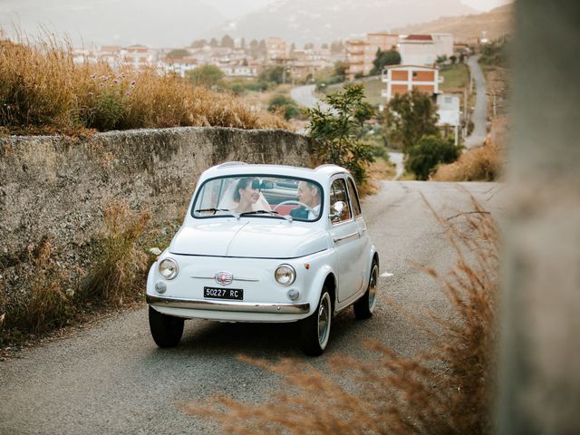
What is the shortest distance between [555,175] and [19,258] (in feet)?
26.1

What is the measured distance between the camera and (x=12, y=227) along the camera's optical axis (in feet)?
28.3

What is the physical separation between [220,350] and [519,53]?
22.4 ft

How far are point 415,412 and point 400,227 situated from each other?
13837mm

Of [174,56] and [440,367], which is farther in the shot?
[174,56]

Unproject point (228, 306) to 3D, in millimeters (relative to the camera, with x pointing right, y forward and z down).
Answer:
(-554, 7484, 809)

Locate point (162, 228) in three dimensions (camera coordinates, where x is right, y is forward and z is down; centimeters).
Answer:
(-195, 1265, 17)

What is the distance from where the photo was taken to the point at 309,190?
9.00 metres

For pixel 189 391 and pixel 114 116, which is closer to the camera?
pixel 189 391

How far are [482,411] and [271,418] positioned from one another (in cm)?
112

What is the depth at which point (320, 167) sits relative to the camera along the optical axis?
9492 millimetres

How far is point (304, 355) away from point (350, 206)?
8.02 feet

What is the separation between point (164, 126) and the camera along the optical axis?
45.2ft

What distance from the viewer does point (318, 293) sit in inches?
302

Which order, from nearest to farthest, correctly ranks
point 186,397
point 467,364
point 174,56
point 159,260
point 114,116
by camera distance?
1. point 467,364
2. point 186,397
3. point 159,260
4. point 114,116
5. point 174,56

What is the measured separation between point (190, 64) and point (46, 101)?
24541 millimetres

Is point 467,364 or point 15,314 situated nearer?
point 467,364

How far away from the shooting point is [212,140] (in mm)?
14758

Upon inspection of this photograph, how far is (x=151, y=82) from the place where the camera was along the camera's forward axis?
14422mm

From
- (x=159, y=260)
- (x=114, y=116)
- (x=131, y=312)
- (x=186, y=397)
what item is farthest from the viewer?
(x=114, y=116)

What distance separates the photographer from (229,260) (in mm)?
7691

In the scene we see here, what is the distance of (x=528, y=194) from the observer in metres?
1.48

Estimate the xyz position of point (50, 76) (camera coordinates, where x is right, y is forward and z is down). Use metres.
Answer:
(-3.14, 10.82, -1.85)
